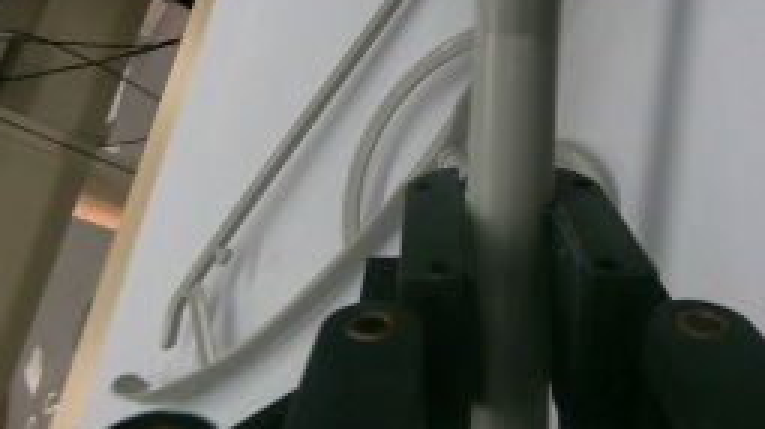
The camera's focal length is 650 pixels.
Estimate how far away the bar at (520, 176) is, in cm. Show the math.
Actual size ≈ 1.2 cm
Endpoints: (469, 176), (550, 177)
Apparent size = √((550 - 469)² + (177 - 176)²) = 81 px
Depth = focal length · actual size / apparent size = 650 · 1.2 / 81 = 9.6 cm
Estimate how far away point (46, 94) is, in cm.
150.6
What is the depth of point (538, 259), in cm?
9.4
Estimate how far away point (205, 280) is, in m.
0.378
